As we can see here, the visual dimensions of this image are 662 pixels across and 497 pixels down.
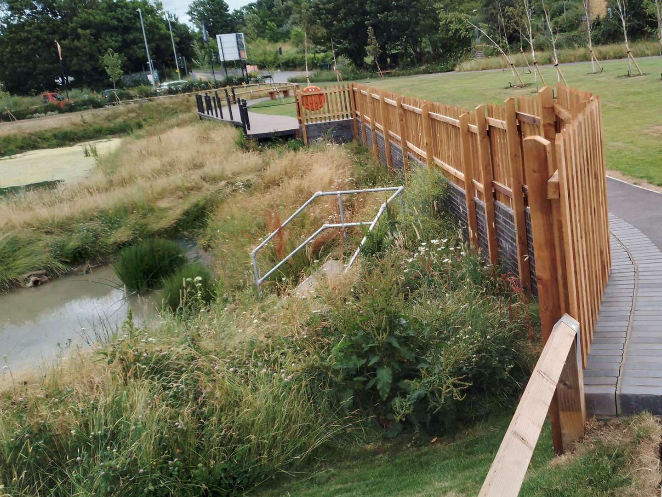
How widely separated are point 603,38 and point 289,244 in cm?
3668

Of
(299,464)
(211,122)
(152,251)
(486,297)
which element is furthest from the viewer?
(211,122)

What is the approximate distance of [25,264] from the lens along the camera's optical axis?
12.7 metres

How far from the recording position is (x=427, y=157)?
8805mm

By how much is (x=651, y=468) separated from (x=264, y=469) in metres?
2.47

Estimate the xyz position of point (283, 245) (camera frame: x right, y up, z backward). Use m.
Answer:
(-0.70, 0.05, -9.86)

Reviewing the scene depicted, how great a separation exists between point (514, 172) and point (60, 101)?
5046cm

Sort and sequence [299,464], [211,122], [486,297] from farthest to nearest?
[211,122]
[486,297]
[299,464]

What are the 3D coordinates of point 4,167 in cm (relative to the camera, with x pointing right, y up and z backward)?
(-1456, 362, -2951)

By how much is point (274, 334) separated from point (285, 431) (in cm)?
112

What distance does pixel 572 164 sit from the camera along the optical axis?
12.1ft

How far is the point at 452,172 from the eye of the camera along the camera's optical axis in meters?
7.59

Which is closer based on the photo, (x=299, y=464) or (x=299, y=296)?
(x=299, y=464)

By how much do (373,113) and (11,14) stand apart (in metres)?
77.7

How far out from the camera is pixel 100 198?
15281 mm

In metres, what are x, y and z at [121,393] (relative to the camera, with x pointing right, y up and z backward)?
(-1.56, -1.08, -4.92)

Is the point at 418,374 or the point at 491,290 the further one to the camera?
the point at 491,290

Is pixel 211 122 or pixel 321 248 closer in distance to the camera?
pixel 321 248

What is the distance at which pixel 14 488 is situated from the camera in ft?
14.2

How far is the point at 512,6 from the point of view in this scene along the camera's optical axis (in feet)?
152

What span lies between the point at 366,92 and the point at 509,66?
59.2ft

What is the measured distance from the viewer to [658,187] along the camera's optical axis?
882cm

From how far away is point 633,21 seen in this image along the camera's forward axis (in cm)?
3845
